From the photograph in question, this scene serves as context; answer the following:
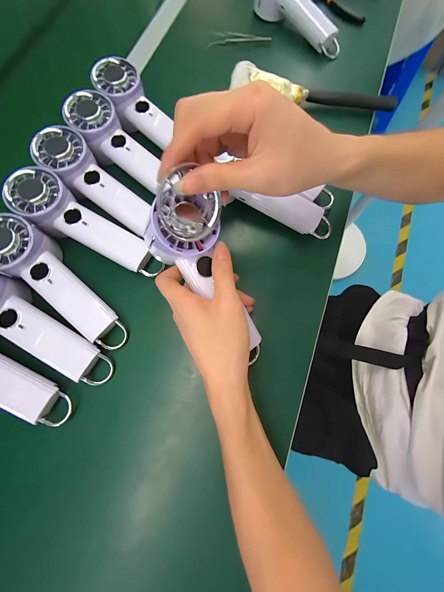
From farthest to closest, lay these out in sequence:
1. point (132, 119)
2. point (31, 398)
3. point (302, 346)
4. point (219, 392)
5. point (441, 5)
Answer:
point (441, 5)
point (302, 346)
point (132, 119)
point (31, 398)
point (219, 392)

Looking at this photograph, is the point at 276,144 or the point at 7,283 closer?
the point at 276,144

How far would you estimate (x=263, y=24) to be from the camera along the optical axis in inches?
17.67

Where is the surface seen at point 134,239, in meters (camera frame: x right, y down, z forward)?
(-0.110, -0.072, 0.298)

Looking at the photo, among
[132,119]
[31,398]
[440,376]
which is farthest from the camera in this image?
[132,119]

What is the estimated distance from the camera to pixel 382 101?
355 millimetres

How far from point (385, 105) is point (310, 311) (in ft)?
1.12

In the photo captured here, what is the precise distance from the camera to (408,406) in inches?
12.37

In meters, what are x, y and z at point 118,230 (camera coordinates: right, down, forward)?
(-0.131, -0.083, 0.299)

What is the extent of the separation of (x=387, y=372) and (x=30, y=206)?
1.650ft

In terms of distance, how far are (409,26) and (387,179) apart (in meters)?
1.22

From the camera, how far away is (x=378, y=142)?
0.21 metres

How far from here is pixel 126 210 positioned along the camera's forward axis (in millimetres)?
304

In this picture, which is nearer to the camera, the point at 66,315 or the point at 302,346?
the point at 66,315

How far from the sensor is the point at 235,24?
44.7 cm

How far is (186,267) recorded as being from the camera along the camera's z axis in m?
0.23

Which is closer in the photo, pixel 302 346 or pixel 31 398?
pixel 31 398

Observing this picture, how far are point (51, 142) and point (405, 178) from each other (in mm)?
408

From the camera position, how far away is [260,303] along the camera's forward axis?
461mm

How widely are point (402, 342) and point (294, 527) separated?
0.28 m

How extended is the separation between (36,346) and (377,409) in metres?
0.44

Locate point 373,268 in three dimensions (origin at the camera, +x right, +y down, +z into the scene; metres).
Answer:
(0.665, -0.120, 1.034)

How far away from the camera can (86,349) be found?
26.8 centimetres
